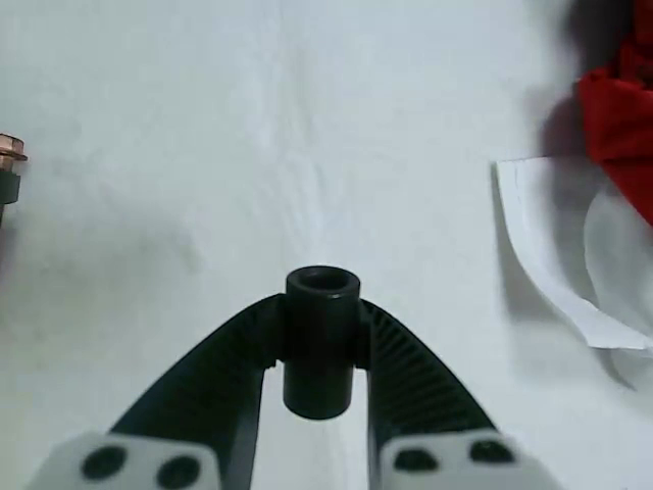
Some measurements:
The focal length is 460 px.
If you measured straight from the surface at x=462, y=442 to the surface at x=399, y=378 with a ruler, what would you get? Give it in mm.
Answer:
23 mm
Give the depth of the surface at x=462, y=442 relative to the camera. Give it in mm.
Answer:
80 mm
If you stretched a string from the surface at x=553, y=276 straight to the surface at x=225, y=141, how long would it be? Give it in mm.
Answer:
188 mm
What is the depth value of the surface at x=399, y=378? Give it in mm.
Answer:
100 mm
Depth estimate for the surface at x=553, y=276, please. Give it in mm.
Answer:
249 mm
